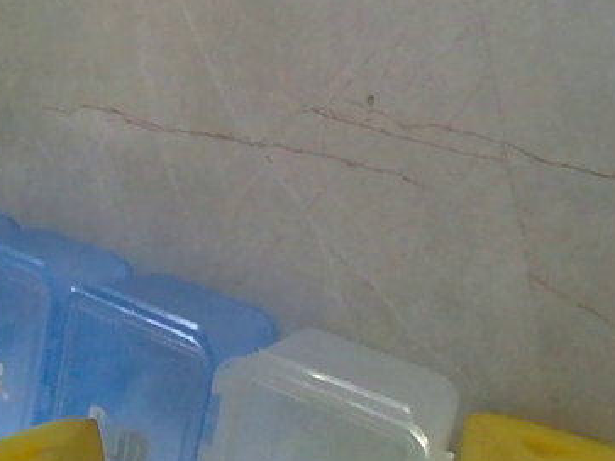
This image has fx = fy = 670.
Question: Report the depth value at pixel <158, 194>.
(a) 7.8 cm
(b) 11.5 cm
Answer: b

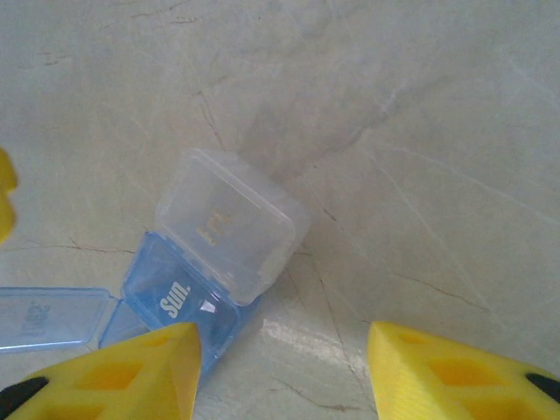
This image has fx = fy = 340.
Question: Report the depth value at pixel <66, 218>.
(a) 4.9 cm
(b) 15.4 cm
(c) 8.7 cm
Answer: b

